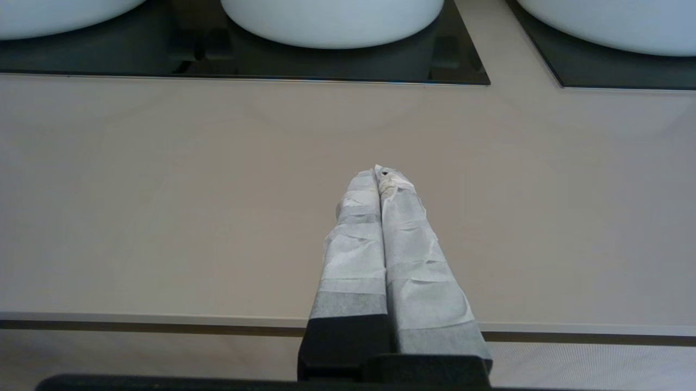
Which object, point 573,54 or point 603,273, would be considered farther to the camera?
point 573,54

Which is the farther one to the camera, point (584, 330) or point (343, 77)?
point (343, 77)

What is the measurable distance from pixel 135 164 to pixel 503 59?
1.322ft

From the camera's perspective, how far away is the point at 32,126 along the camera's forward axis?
32.6 centimetres

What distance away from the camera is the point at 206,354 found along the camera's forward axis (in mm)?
215

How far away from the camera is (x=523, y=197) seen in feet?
0.92

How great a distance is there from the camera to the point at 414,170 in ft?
0.96

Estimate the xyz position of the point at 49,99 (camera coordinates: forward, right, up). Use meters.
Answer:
(0.352, -0.307, 0.099)

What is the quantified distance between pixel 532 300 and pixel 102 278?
28.4cm

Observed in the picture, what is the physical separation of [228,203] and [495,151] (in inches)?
9.16

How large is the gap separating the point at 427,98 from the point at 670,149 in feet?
0.74

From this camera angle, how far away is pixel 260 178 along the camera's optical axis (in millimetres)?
288

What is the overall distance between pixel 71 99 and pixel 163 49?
11.6 cm

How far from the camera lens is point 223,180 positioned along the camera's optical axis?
28.7 cm

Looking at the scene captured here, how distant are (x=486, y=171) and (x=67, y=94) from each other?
42.2 centimetres

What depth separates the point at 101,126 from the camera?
0.33 m

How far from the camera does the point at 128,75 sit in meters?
0.38

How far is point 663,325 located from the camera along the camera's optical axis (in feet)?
0.71

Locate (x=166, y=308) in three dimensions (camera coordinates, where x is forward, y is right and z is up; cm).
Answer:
(22.0, -11.7, -7.1)

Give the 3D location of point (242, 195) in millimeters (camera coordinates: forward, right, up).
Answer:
(276, -85, 1)

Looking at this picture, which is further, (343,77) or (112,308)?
(343,77)
